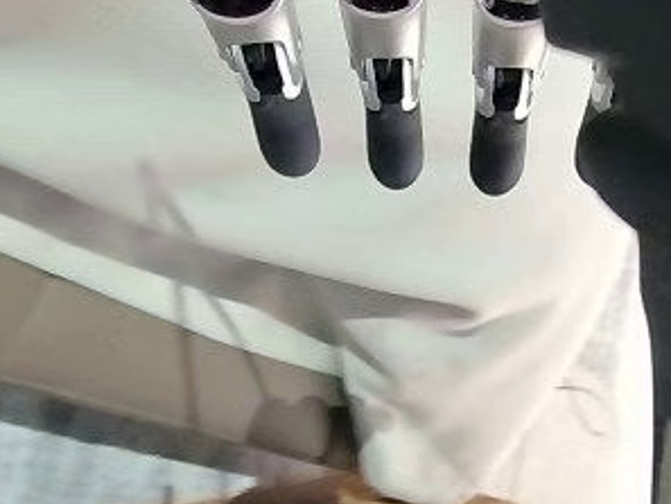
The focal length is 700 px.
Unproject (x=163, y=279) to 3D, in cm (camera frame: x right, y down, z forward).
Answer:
(-8.0, 1.4, 35.0)

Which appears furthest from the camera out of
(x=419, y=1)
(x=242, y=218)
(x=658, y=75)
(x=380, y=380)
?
(x=380, y=380)

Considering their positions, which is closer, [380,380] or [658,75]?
[658,75]

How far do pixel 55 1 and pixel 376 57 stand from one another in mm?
122

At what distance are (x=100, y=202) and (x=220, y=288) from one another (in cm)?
8.5

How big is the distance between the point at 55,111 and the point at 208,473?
18.59 inches

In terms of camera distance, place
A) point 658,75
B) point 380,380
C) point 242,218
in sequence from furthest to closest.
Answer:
point 380,380
point 242,218
point 658,75

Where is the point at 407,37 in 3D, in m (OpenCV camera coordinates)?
(0.014, -0.041, 0.141)

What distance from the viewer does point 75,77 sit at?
0.806ft

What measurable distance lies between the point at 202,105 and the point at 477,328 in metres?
0.185

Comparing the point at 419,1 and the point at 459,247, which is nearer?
the point at 419,1

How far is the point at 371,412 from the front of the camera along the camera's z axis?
0.453 metres

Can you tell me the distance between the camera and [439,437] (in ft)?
1.551

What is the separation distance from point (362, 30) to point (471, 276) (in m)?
0.211

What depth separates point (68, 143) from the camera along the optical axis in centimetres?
26.6

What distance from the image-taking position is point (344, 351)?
0.412 m

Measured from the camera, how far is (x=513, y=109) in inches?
5.88

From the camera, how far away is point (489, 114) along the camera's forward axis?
0.500 feet

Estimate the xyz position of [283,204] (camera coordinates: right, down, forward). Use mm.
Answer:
(-20, -19, 295)

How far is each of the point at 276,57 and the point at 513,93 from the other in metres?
0.047

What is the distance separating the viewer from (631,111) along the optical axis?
61 mm

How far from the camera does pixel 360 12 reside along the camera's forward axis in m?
0.134
